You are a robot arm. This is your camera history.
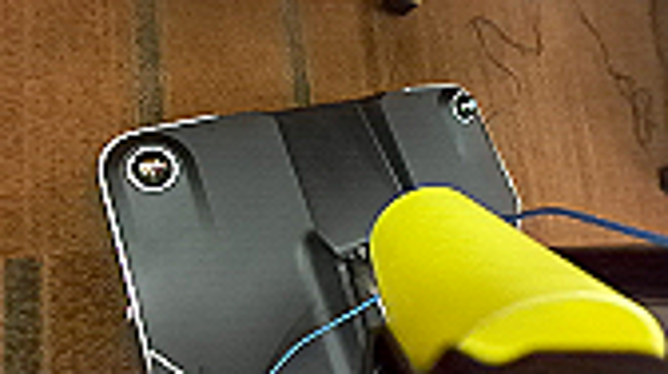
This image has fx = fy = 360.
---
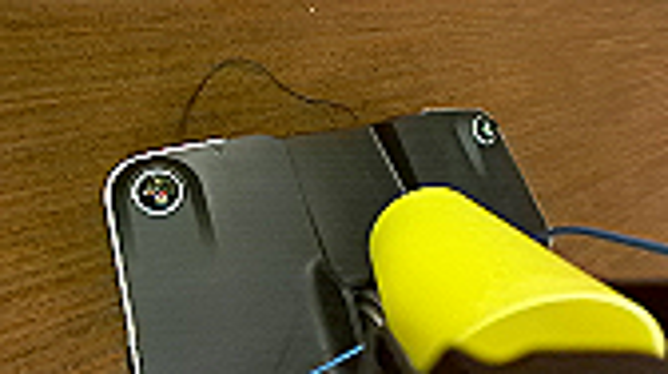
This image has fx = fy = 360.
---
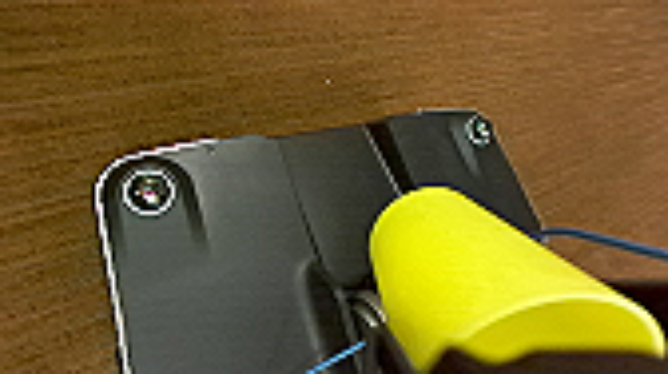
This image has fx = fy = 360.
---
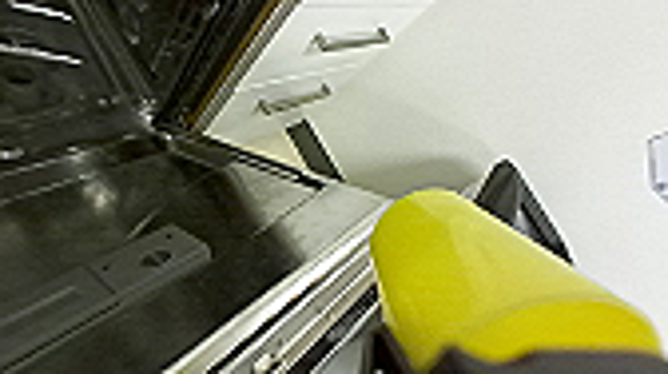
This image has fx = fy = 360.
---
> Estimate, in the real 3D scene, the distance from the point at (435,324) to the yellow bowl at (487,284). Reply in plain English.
That's roughly 2.0 centimeters.
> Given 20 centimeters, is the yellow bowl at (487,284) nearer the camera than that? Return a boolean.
True
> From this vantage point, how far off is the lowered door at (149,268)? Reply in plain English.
The depth is 36.5 centimeters.
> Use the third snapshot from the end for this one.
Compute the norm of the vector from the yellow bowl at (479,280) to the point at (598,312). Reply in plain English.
Roughly 5.2 centimeters in a straight line.
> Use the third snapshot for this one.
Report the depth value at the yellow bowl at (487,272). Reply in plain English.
14.1 centimeters, roughly.
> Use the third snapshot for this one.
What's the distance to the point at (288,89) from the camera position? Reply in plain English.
Maybe 76.7 centimeters.
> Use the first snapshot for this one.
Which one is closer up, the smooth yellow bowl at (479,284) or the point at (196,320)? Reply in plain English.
Pretty sure it's the smooth yellow bowl at (479,284).
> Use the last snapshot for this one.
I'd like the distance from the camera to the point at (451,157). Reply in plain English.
100.7 centimeters, roughly.
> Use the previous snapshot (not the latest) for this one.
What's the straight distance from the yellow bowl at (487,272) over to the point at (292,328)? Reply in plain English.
My estimate is 32.8 centimeters.
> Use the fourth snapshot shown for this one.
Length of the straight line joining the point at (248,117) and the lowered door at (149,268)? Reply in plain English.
Somewhere around 60.0 centimeters.
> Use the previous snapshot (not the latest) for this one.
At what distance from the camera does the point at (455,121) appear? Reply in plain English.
That's 65.6 centimeters.
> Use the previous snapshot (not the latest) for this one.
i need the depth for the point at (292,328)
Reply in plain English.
Around 42.1 centimeters.
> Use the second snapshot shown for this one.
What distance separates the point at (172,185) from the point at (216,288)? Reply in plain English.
Best guess: 13.4 centimeters.
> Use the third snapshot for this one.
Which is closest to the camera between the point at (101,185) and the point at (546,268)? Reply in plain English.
The point at (546,268) is in front.
